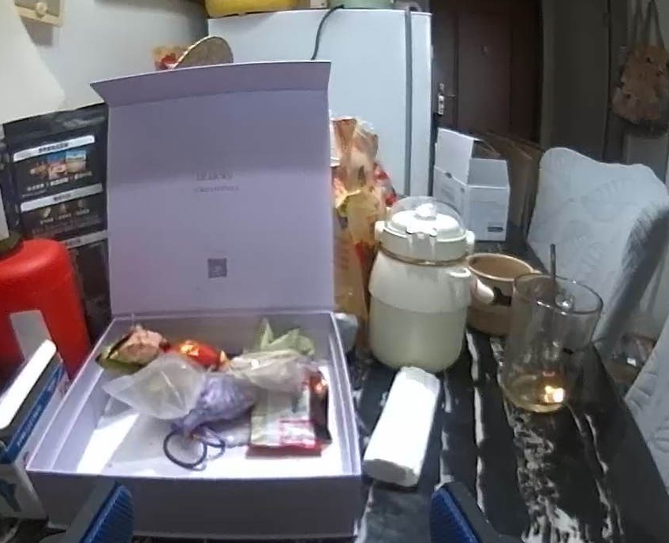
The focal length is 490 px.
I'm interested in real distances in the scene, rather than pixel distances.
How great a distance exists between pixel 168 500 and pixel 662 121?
7.397ft

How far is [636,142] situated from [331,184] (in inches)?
88.76

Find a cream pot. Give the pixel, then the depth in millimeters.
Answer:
(418, 298), 429 millimeters

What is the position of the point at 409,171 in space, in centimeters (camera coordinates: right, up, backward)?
(17.4, 23.5, -110.8)

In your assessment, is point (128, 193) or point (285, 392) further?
point (128, 193)

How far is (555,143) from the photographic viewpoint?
345.8 centimetres

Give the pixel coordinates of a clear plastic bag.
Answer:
(158, 389)

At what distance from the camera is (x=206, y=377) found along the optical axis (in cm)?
34.6

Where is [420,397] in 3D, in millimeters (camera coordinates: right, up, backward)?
(75, -107, -404)

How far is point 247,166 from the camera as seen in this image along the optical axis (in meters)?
0.46

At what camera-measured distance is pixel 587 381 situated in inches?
18.42

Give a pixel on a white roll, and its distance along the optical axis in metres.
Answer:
(404,425), 0.370 metres

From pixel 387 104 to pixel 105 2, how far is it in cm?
63.4

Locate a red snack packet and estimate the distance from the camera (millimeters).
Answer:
(288,425), 374 millimeters

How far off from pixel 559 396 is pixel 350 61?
2.864 ft

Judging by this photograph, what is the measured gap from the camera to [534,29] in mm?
3327

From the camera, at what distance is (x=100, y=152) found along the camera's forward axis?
17.63 inches

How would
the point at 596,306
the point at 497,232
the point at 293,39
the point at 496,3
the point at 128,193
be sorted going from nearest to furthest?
the point at 596,306, the point at 128,193, the point at 497,232, the point at 293,39, the point at 496,3

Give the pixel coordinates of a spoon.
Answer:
(554,260)

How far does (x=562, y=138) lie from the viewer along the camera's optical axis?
130.79 inches

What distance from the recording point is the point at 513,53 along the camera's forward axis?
3454 mm

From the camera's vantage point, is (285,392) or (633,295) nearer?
(285,392)

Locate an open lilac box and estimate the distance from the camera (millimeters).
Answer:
(196,502), 264 millimeters
